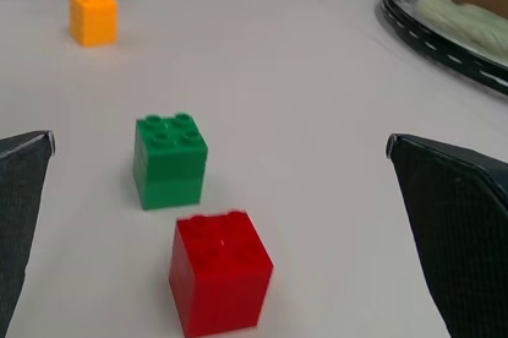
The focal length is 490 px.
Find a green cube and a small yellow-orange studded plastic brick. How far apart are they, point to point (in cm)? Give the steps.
Green cube: at (169, 156), depth ~ 22.6 cm
Small yellow-orange studded plastic brick: at (93, 7), depth ~ 38.2 cm
Difference in the image plane ~ 12.4 cm
Depth difference = 38.2 - 22.6 = 15.6 cm
Straight-line distance = sqrt(difference in the image plane**2 + depth difference**2) = sqrt(12.4**2 + 15.6**2) = 19.9 cm
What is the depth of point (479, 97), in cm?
38.9
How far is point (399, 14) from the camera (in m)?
0.492
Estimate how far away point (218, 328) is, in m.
0.182
